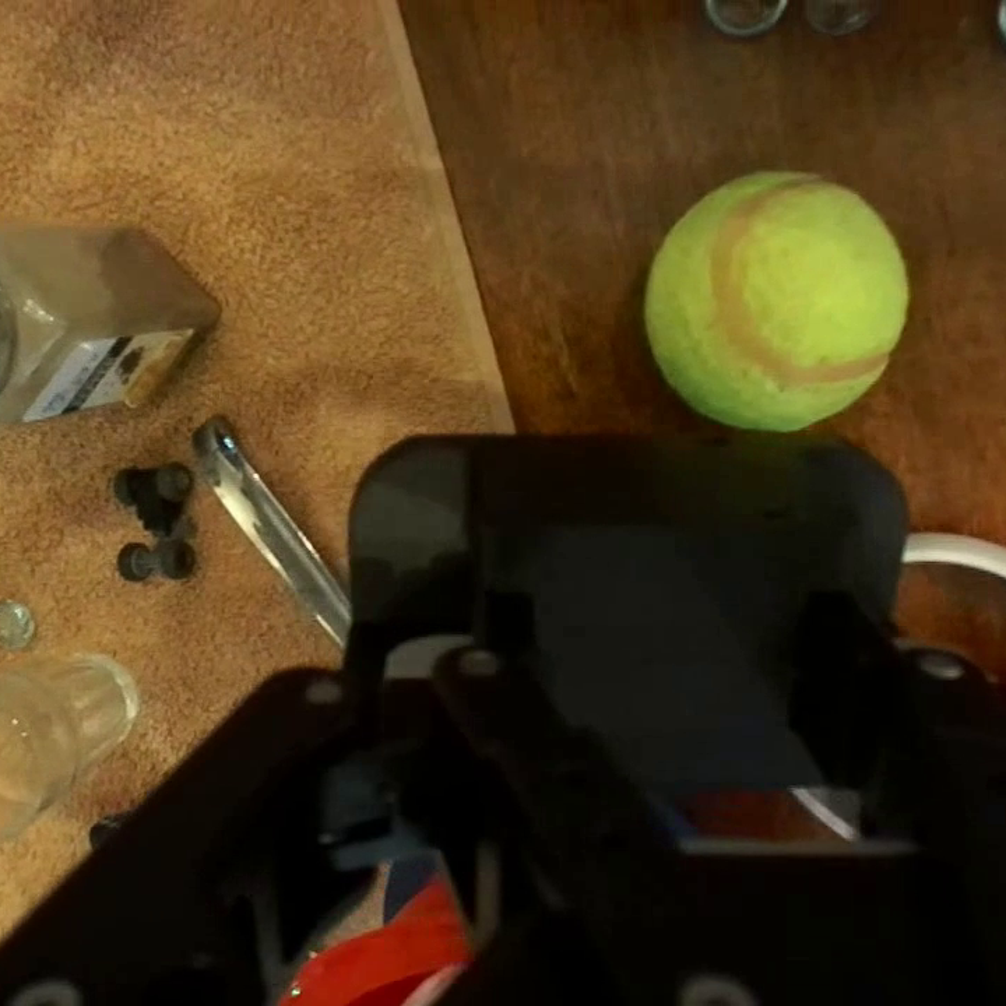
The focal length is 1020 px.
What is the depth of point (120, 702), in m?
0.368
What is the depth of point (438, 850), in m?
0.124
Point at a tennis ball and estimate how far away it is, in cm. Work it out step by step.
Position in the image: (777, 291)
Edge pixels: (686, 213), (864, 390)
Size in the image = √((864 − 686)² + (390 − 213)²) = 251 px
Actual size ≈ 6.2 cm
Distance = focal length × actual size / size in the image = 1020 × 6.2 / 251 = 25.2 cm
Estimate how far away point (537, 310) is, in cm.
31.1
